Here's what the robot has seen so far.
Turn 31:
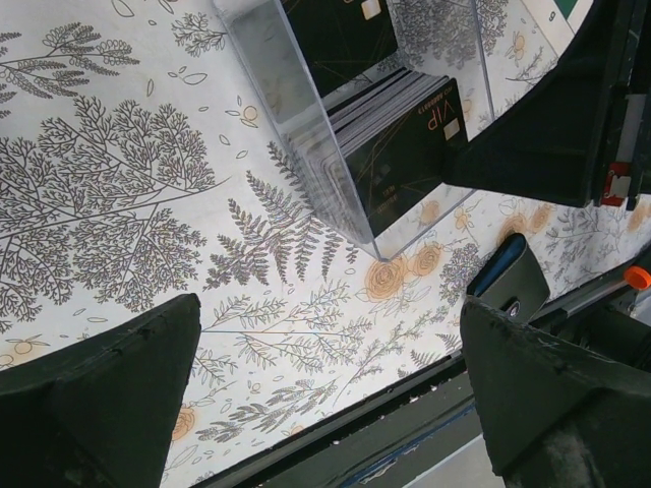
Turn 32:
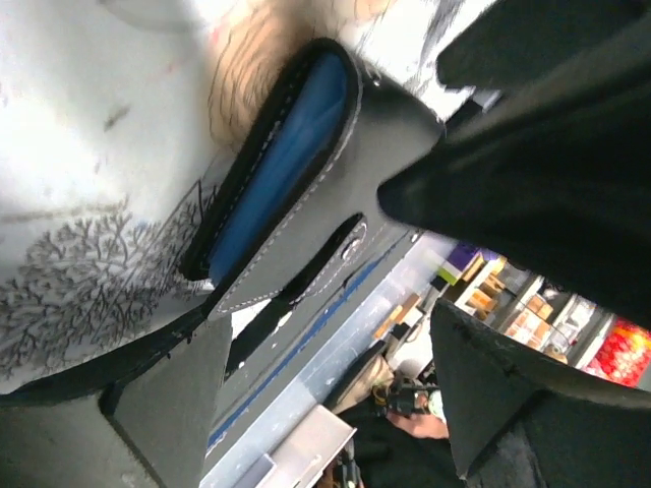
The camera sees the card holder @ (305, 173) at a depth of 0.107m.
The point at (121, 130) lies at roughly 0.076m from the camera.
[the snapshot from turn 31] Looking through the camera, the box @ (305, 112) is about 0.230m away.
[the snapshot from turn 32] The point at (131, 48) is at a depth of 0.068m.
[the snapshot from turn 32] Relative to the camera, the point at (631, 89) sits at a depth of 0.066m.
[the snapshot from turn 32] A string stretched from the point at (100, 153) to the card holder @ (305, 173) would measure 0.046m.
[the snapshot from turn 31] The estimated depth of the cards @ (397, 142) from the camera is 0.222m.
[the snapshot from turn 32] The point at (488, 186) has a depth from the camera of 0.095m.
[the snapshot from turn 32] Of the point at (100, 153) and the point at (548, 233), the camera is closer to the point at (100, 153).
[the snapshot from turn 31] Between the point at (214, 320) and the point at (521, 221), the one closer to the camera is the point at (214, 320).
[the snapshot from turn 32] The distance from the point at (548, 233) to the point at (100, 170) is 0.093m.
